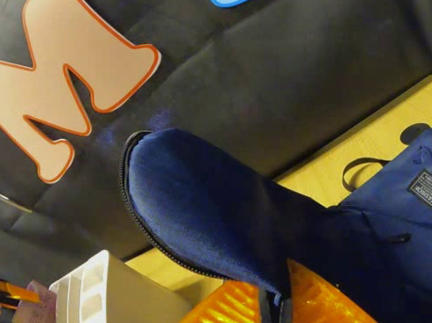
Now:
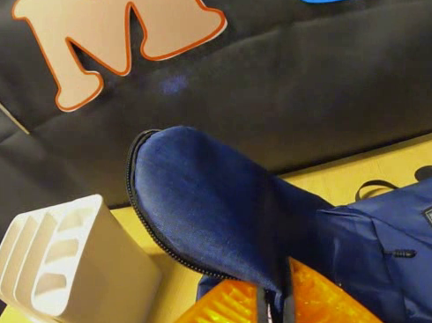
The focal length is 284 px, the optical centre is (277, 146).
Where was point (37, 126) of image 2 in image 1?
[36, 203]
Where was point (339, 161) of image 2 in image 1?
[325, 148]
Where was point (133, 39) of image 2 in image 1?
[82, 98]
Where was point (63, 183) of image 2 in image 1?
[83, 246]
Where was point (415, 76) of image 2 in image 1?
[365, 43]
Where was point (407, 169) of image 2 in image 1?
[392, 136]
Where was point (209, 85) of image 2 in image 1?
[169, 117]
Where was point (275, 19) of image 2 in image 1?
[205, 34]
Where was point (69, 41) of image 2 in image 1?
[27, 118]
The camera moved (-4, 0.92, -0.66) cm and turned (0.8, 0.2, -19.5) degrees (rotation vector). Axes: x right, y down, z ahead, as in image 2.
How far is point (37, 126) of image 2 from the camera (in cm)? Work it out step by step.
Same point in image 1: (36, 203)
Lens distortion: too large to triangulate
Depth ≈ 49.4 cm
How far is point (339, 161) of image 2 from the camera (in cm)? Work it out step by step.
Same point in image 1: (325, 148)
Lens distortion: small
Corrected for the turn = (325, 148) rotated by (-0.8, -0.2, 19.5) degrees = (320, 168)
Parallax in x = 320 − 339 = -19 px
Pixels from centre = 320 − 277 = 43 px
Depth = (focal length × move right − pixels from centre × move ahead) ÷ parallax = (284 × (-4) − 43 × (-0.66)) ÷ (-19) = (-1136 − (-28.38)) ÷ (-19) = -1107.62 ÷ (-19) = 58.3 cm
